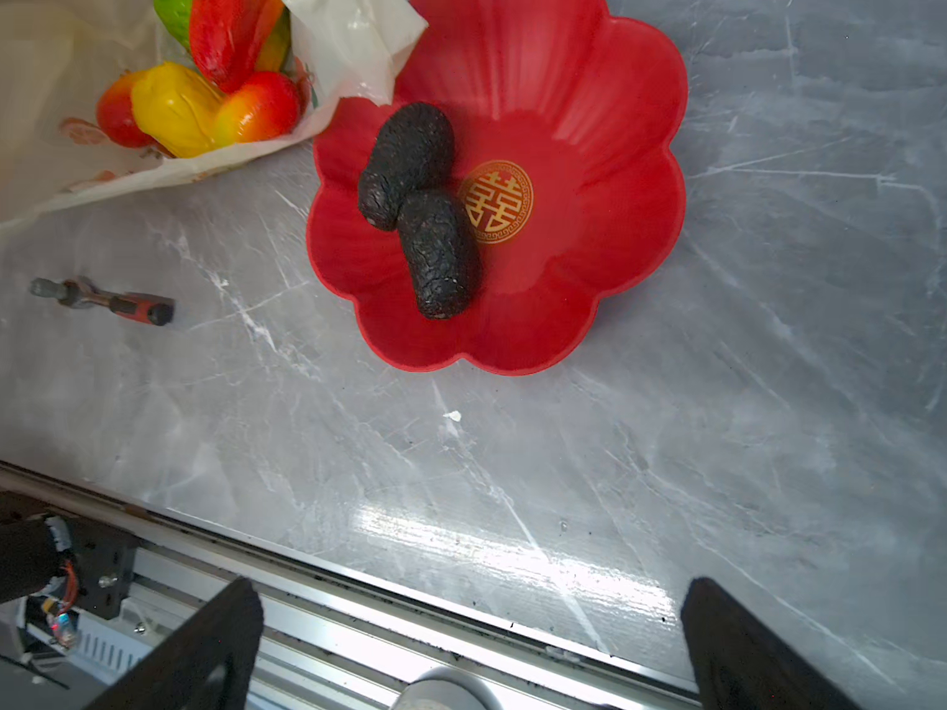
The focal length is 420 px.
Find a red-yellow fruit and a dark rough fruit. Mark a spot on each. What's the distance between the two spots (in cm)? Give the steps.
Red-yellow fruit: at (261, 110), depth ≈ 33.1 cm
Dark rough fruit: at (410, 164), depth ≈ 28.0 cm
Gap across the image ≈ 14.1 cm
Depth gap = 33.1 - 28.0 = 5.1 cm
Distance = √(gap across the image² + depth gap²) = √(14.1² + 5.1²) = 15.0 cm
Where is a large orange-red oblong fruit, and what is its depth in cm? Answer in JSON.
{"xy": [232, 27], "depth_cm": 30.5}
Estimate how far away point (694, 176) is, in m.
0.276
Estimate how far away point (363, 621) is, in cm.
32.1
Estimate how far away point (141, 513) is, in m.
0.389
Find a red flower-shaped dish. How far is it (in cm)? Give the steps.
Position in the image: (559, 89)
Opposite edges: (321, 182), (684, 190)
Size in pixels = √((684 - 321)² + (190 - 182)²) = 363 px
Actual size ≈ 24.0 cm
Depth = focal length × actual size / size in pixels = 420 × 24.0 / 363 = 27.8 cm
